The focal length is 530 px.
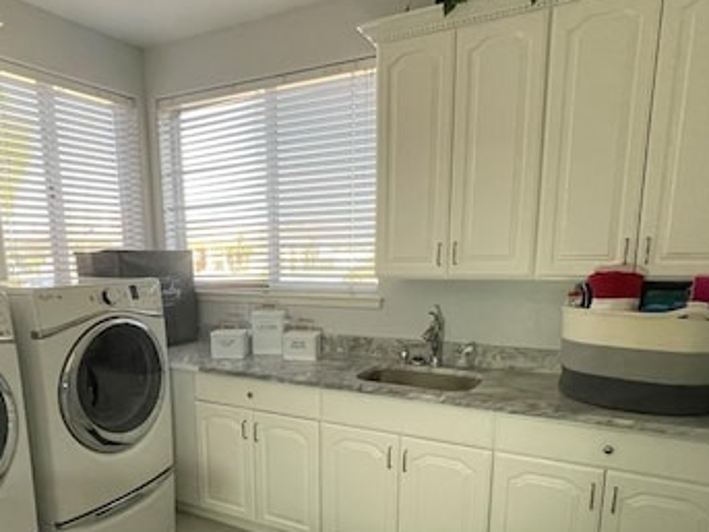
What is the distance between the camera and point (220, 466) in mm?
2435

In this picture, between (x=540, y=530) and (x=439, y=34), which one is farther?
(x=439, y=34)

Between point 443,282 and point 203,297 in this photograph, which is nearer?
point 443,282

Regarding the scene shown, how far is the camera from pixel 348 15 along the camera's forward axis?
280 cm

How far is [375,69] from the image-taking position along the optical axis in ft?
8.90

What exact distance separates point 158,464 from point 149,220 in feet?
5.43

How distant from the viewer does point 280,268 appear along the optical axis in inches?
118

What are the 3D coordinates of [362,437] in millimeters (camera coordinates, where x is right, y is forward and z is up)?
(27, 2139, -724)

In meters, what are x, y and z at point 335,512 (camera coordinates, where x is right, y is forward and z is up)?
(-0.09, 2.19, -1.09)

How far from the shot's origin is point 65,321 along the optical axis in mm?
1867

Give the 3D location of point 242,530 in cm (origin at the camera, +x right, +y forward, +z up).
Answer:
(-57, 247, -135)

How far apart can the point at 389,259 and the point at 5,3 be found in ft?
7.17

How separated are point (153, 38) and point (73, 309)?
1.91 m

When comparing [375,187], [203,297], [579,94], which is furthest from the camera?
[203,297]

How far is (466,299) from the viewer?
256cm

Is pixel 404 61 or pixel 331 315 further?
pixel 331 315

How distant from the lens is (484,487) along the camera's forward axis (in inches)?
76.4

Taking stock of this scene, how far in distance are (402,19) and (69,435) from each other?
6.93 ft

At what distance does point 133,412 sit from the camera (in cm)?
220

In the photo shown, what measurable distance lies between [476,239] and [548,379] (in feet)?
2.23

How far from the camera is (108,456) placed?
6.61 feet

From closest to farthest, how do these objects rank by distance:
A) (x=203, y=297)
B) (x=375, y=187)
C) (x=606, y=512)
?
(x=606, y=512)
(x=375, y=187)
(x=203, y=297)

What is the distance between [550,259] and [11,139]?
258 centimetres
